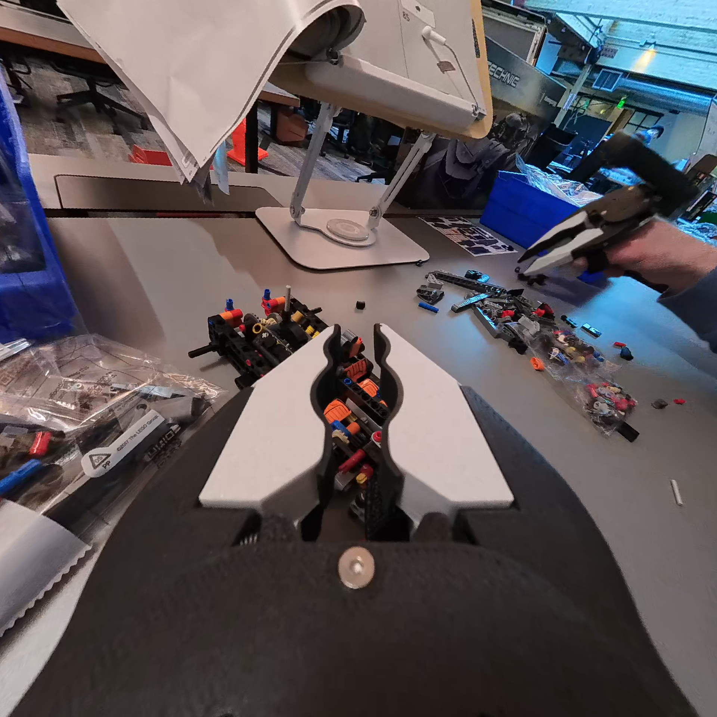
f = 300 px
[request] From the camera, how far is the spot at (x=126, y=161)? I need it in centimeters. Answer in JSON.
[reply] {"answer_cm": 228.6}
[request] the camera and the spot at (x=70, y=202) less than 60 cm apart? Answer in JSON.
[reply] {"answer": true}
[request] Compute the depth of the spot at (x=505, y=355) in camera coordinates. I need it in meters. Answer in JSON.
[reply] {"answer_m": 0.327}
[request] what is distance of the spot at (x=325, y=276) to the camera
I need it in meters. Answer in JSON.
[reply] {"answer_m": 0.349}
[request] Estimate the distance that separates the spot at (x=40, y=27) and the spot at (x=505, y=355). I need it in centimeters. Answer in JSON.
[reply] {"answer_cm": 182.0}
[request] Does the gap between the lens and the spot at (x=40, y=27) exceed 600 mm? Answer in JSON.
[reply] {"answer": true}
